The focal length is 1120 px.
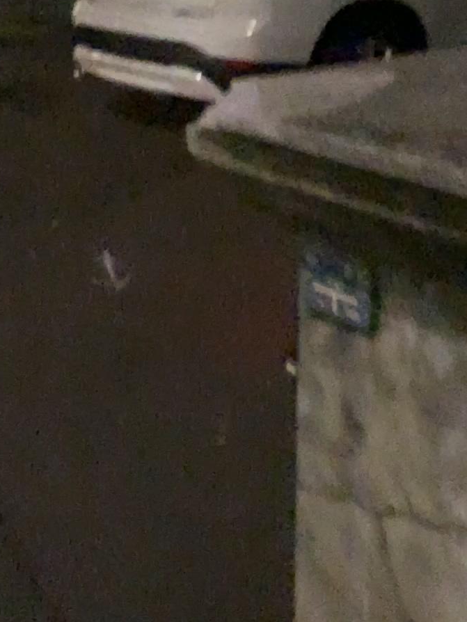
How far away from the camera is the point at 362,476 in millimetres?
1264

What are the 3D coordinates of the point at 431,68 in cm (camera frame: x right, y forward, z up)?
(21, 118, 26)

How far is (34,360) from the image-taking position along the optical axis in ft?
10.7

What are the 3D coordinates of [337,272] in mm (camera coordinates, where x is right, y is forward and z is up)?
(112, 1199, 42)

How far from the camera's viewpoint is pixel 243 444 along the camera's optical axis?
276 cm

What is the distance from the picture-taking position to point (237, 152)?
3.85 feet

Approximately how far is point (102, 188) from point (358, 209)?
4022 millimetres

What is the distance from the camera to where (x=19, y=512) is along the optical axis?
8.15 ft

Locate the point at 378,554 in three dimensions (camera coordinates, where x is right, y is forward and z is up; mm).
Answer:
(165, 1268, -275)

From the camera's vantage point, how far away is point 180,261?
13.4 ft

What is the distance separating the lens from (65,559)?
7.56ft

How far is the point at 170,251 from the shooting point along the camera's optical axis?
4.20 m

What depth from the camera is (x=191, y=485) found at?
8.43 feet
